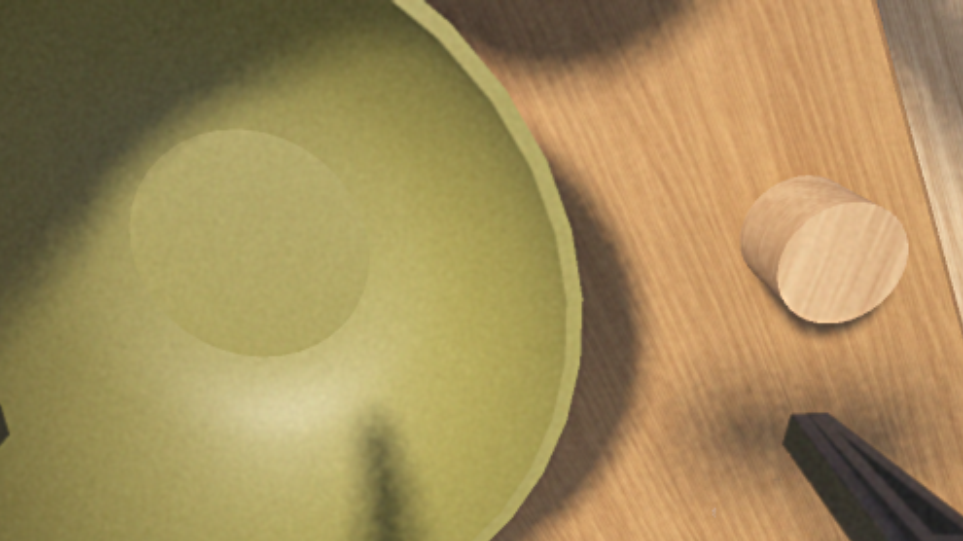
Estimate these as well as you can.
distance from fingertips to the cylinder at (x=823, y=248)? ~125 mm.
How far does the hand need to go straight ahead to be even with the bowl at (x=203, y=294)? ~102 mm.
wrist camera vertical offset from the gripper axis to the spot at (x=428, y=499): Down 64 mm.
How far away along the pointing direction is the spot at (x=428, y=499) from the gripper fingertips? ~63 mm.
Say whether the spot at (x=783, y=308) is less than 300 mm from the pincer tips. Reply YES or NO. YES.
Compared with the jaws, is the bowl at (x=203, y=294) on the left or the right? Left.
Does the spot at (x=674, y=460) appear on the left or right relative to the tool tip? Right.
